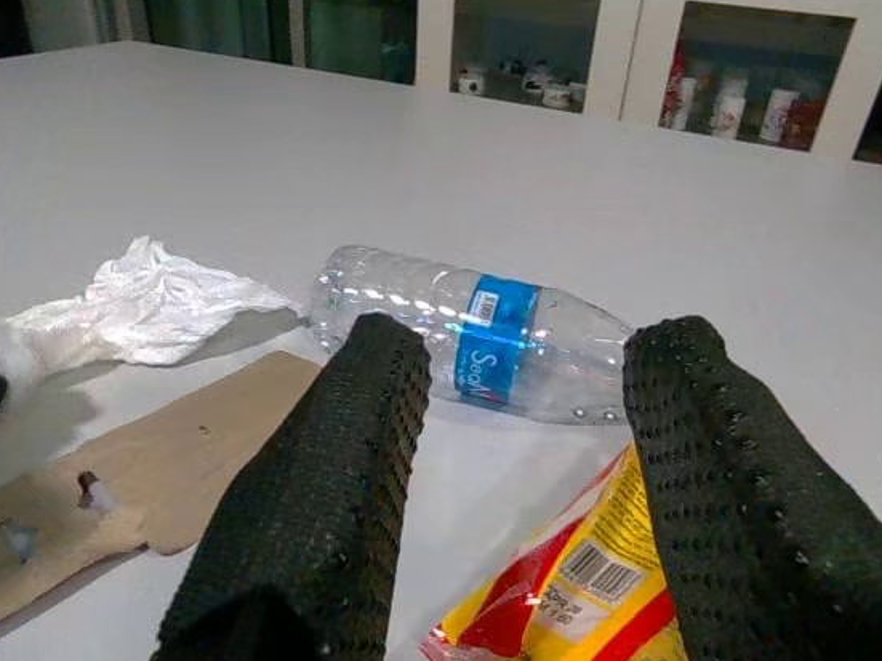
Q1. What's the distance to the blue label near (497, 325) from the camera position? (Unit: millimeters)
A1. ~247 millimeters

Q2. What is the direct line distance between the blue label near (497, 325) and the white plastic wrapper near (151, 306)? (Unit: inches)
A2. ~6.1 inches

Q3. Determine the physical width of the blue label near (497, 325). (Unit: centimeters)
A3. ~2.5 centimeters

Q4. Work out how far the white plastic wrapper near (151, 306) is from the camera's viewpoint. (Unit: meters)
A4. ~0.282 meters

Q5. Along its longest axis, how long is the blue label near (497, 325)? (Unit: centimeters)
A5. ~4.7 centimeters

